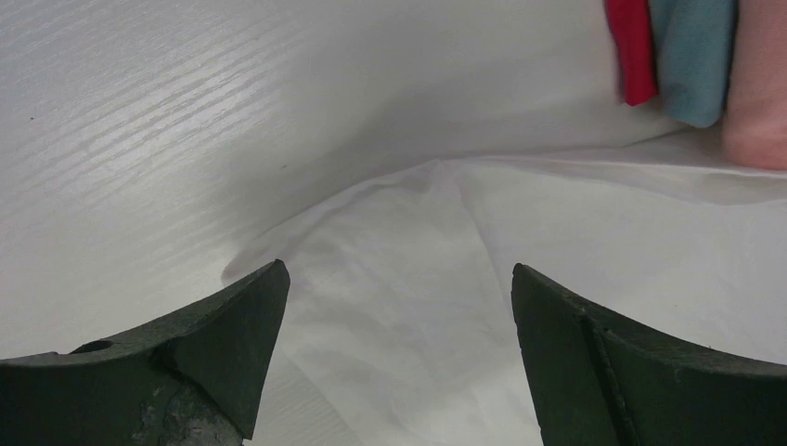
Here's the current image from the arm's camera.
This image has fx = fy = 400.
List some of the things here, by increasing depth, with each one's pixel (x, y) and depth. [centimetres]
teal folded cloth: [693, 40]; 16.0 cm
pink folded cloth: [754, 124]; 16.0 cm
red folded cloth: [628, 20]; 18.0 cm
white cloth: [398, 328]; 21.1 cm

